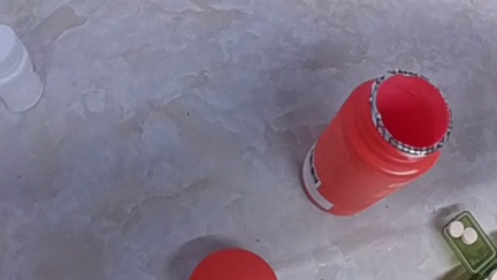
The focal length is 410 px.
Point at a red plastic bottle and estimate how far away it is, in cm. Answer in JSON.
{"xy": [387, 135], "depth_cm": 16.7}
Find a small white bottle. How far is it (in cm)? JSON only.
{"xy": [0, 55], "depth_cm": 17.9}
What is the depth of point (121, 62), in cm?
25.7
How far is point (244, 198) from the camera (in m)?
0.248
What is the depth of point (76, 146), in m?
0.231
